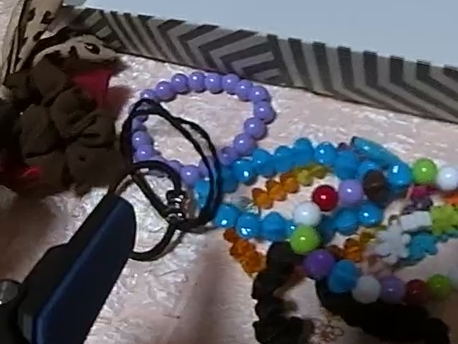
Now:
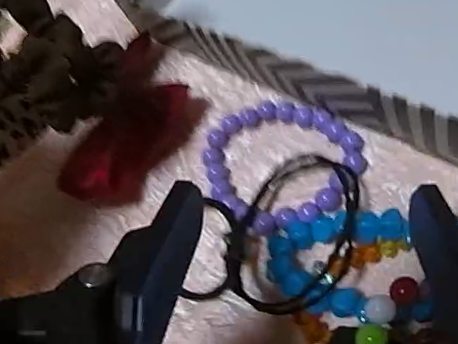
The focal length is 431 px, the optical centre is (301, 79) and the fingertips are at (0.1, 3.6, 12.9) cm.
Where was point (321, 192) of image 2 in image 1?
[237, 138]
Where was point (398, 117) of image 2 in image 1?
[296, 62]
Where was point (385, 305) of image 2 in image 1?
[311, 209]
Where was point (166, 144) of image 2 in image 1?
[91, 128]
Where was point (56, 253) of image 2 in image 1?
out of view
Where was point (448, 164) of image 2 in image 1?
[346, 102]
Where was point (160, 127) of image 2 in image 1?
[84, 113]
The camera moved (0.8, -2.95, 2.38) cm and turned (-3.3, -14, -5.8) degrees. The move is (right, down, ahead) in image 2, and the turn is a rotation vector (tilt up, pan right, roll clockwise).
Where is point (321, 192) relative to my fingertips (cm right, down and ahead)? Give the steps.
Match in image 1: (237, 138)
Lens distortion: small
Without the rotation = (237, 138) rotated by (3.3, 14, 5.8) degrees = (339, 111)
Disparity in y = 111 - 192 = -81 px
Pixels from centre = 111 - 79 = 32 px
Depth = (focal length · move down - pixels from centre · move ahead) / disparity = (431 · (-2.95) - 32 · 2.38) / (-81) = (-1271.45 - 76.16) / (-81) = -1347.61 / (-81) = 16.6 cm
Right of the camera = (x - centre x) · depth / focal length = (321 - 301) · 16.6 / 431 = 0.8 cm
Down from the camera = (y - centre y) · depth / focal length = (192 - 79) · 16.6 / 431 = 4.4 cm
Offset = (right, down, depth) - fingertips = (0.8, 4.4, 16.6) - (0.1, 3.6, 12.9) = (0.7, 0.8, 3.7) cm
Between the fingers? no
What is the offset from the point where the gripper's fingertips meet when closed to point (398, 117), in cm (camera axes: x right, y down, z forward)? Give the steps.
Match in image 1: (296, 62)
Lens distortion: small
Without the rotation = (296, 62) rotated by (3.3, 14, 5.8) degrees = (406, 41)
Disparity in y = 41 - 117 = -76 px
Pixels from centre = 41 - 79 = -38 px
Depth = (focal length · move down - pixels from centre · move ahead) / disparity = (431 · (-2.95) - (-38) · 2.38) / (-76) = (-1271.45 - (-90.44)) / (-76) = -1181.01 / (-76) = 15.5 cm
Right of the camera = (x - centre x) · depth / focal length = (398 - 301) · 15.5 / 431 = 3.5 cm
Down from the camera = (y - centre y) · depth / focal length = (117 - 79) · 15.5 / 431 = 1.4 cm
Offset = (right, down, depth) - fingertips = (3.5, 1.4, 15.5) - (0.1, 3.6, 12.9) = (3.4, -2.2, 2.6) cm
Between the fingers? no
